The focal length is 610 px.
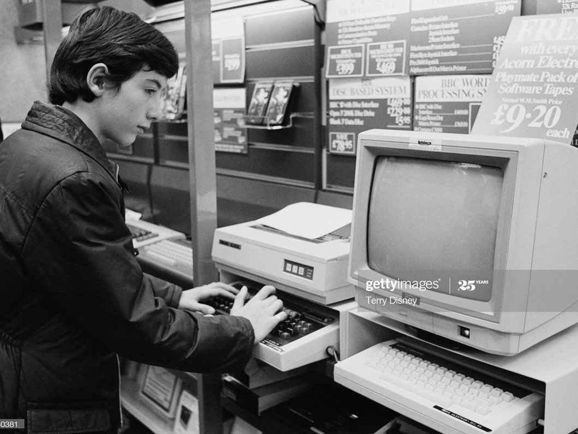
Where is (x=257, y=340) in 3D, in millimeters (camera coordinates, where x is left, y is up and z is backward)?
(82, -327, -1607)

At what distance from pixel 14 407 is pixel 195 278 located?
82 centimetres

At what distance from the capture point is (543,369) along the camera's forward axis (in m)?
1.26

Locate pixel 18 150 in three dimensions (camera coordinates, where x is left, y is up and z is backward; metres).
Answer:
(0.60, 0.15, -1.35)

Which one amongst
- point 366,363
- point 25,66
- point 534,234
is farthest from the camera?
point 25,66

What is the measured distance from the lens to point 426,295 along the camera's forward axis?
1.39 meters

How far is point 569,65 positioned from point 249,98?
5.11ft

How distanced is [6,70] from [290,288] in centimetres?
262

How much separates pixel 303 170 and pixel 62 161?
56.6 inches

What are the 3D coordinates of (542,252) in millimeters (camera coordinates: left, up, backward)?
(-523, -72, -1247)

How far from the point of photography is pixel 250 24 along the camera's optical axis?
2785 mm

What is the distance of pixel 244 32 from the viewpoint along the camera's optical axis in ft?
9.25

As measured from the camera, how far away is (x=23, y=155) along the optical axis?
134 cm

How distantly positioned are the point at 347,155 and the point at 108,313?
135 cm

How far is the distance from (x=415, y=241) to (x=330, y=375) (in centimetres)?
47

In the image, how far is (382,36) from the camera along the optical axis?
2231 millimetres

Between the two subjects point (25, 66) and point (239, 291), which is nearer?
point (239, 291)

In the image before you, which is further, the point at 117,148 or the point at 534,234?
the point at 117,148

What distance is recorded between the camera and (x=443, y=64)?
2056mm

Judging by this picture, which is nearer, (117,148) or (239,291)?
(239,291)

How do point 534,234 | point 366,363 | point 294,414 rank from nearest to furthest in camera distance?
point 534,234, point 366,363, point 294,414

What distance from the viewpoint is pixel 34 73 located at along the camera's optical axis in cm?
364

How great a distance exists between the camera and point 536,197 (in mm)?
1203
